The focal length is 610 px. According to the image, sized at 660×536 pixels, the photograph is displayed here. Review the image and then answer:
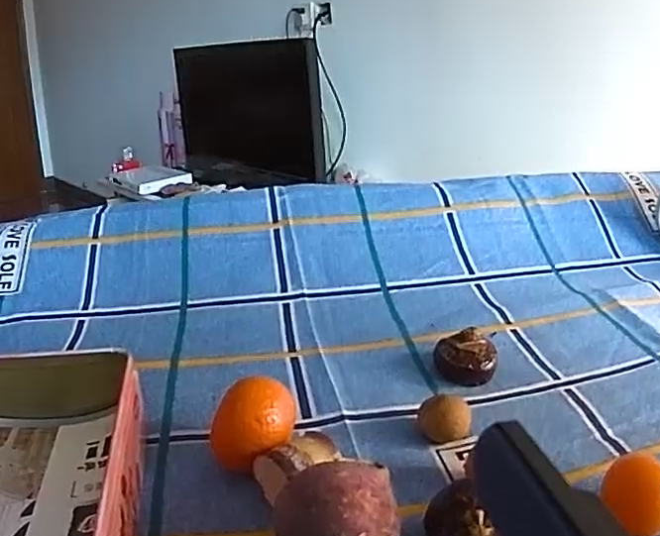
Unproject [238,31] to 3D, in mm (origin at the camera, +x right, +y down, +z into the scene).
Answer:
(-323, -891, 2139)

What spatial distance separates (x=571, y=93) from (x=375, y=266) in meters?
1.065

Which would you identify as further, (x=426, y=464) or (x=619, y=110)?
(x=619, y=110)

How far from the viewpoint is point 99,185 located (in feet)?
11.687

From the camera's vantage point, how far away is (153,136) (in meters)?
2.854

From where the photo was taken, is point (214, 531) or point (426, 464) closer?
point (214, 531)

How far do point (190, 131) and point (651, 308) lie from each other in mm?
2046

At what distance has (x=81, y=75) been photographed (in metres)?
3.367

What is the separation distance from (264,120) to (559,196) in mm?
1453

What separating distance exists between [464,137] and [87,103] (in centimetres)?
266.7

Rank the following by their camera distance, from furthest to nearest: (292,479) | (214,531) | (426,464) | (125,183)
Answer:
(125,183)
(426,464)
(214,531)
(292,479)

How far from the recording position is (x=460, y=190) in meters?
0.557

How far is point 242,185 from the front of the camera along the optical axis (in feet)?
6.657

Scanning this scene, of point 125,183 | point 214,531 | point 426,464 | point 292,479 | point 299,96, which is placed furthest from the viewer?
point 125,183

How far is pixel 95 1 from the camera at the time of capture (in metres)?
2.978

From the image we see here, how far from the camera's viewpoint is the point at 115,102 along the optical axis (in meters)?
3.108

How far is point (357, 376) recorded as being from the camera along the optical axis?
0.365 m

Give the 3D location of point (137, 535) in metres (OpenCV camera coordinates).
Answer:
(-0.081, 0.120, 0.241)

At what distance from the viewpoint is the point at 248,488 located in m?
0.271

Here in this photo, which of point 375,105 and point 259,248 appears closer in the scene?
point 259,248

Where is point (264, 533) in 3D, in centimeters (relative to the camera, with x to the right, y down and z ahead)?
(-2.5, 11.5, 24.4)

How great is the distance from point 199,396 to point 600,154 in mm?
1251

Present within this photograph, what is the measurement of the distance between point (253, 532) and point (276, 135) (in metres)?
1.709
